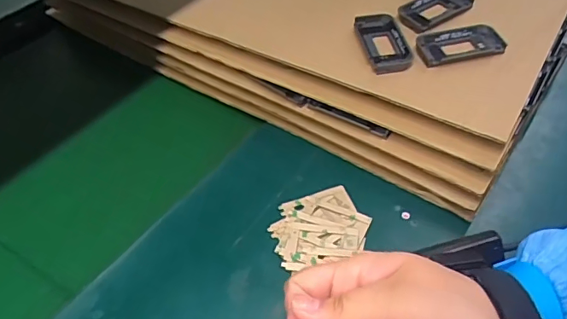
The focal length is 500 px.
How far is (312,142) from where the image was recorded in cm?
44.0

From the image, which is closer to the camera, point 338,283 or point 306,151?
point 338,283

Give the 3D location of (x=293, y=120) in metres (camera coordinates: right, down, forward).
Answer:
(0.010, -0.034, 0.440)

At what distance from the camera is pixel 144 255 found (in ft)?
1.222

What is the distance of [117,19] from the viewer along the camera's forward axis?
526 millimetres

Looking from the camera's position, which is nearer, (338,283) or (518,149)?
(338,283)

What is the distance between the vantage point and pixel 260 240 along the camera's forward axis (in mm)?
378

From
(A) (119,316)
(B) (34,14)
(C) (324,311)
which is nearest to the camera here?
(C) (324,311)

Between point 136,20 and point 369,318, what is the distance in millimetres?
393

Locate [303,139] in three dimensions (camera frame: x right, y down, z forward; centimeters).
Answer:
(1.9, -1.8, 44.4)

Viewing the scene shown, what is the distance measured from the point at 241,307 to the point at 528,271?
186 millimetres

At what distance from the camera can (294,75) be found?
0.432 meters

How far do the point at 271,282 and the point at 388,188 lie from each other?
0.126m

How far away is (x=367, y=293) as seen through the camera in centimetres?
24.3

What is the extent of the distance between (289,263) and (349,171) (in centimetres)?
10.3

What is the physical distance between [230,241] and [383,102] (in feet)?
0.534

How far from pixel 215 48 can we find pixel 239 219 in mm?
170

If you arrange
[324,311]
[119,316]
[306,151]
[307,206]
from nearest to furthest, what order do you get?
1. [324,311]
2. [119,316]
3. [307,206]
4. [306,151]

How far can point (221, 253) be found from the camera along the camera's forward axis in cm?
37.3

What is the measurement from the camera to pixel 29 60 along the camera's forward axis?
65.0 centimetres

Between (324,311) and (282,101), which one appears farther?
(282,101)

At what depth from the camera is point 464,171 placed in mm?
365

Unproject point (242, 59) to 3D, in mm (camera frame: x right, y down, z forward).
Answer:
(-34, -89, 456)
